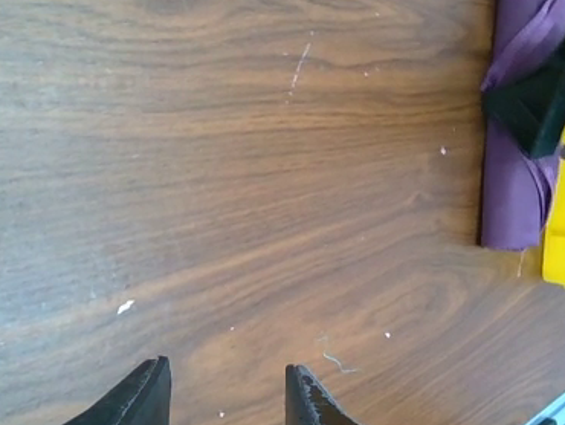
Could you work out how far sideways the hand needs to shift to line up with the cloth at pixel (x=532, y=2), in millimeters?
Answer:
right: 218 mm
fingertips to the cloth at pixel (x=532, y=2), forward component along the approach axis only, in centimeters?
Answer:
about 37.1 cm
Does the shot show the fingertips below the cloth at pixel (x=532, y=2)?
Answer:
yes
